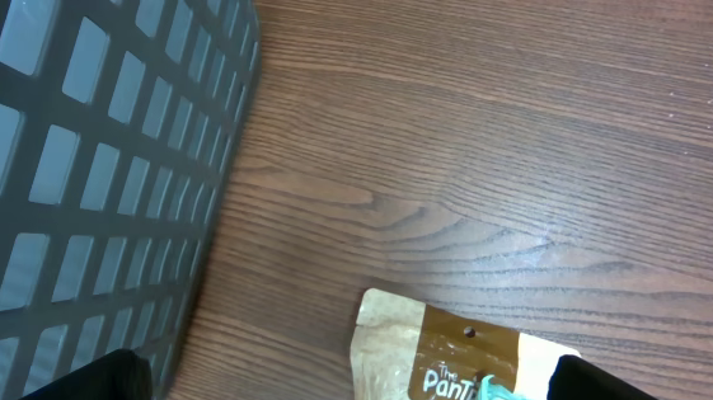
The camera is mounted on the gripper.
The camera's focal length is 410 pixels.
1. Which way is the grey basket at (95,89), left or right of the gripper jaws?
left
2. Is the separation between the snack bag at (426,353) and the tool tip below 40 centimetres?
yep
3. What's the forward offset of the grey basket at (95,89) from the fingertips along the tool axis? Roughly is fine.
0.08 metres
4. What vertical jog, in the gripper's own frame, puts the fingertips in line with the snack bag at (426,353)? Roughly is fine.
down: 0.12 metres
